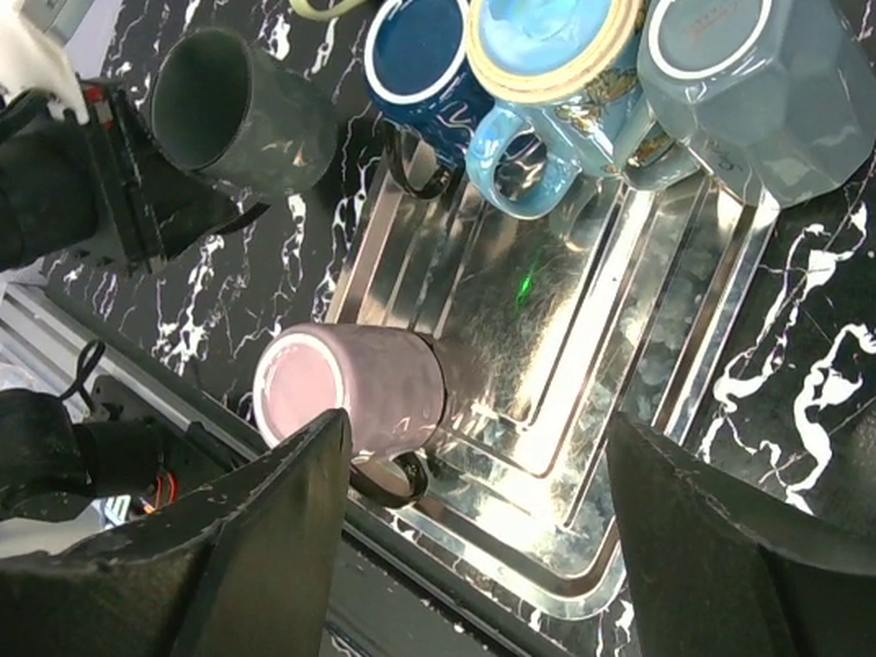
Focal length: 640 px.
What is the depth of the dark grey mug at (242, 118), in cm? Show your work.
Real size ≈ 8.0 cm
Endpoints: (208, 175), (277, 62)
Size in pixels = √((277 − 208)² + (175 − 62)²) = 132 px
Distance = focal length × real size / size in pixels = 640 × 8.0 / 132 = 38.8 cm
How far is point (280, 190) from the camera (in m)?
0.429
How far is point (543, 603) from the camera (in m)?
0.374
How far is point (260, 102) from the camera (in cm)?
37.0
